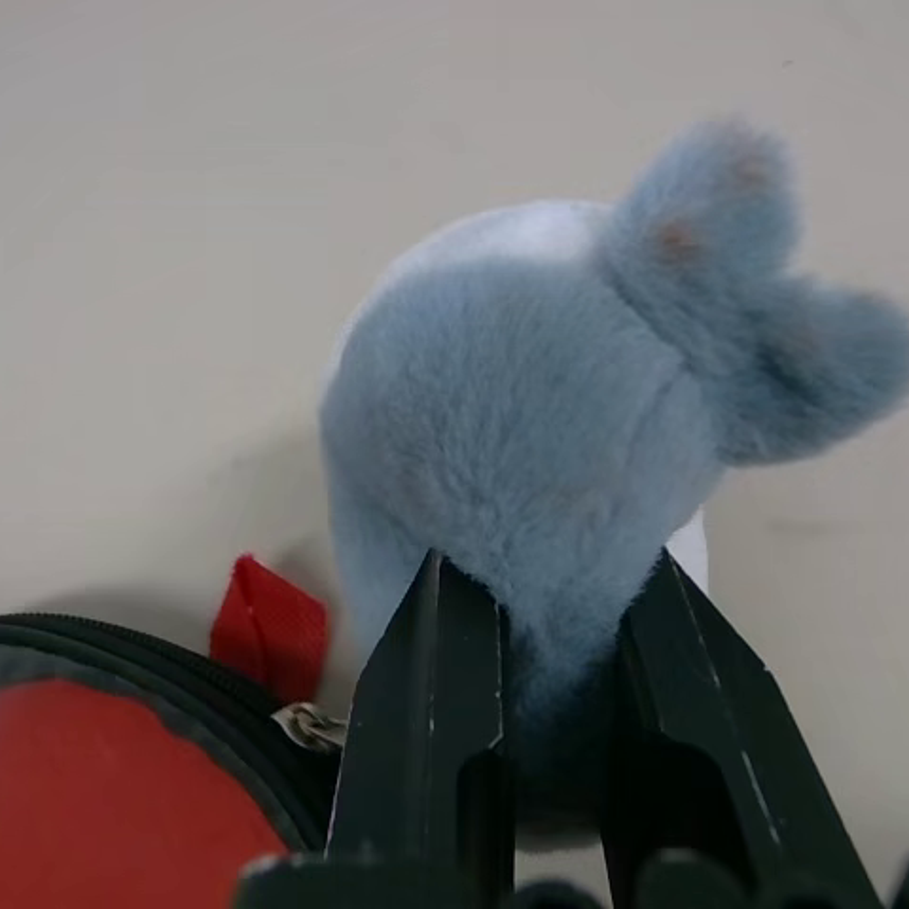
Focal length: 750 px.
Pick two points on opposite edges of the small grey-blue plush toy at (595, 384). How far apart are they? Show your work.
True span ≈ 7.0 cm
Edges: (353, 625), (791, 191)
Apparent span = √((791 - 353)² + (625 - 191)²) = 617 px
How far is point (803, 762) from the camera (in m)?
0.061
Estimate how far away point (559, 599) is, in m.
0.069
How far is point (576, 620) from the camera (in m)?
0.069
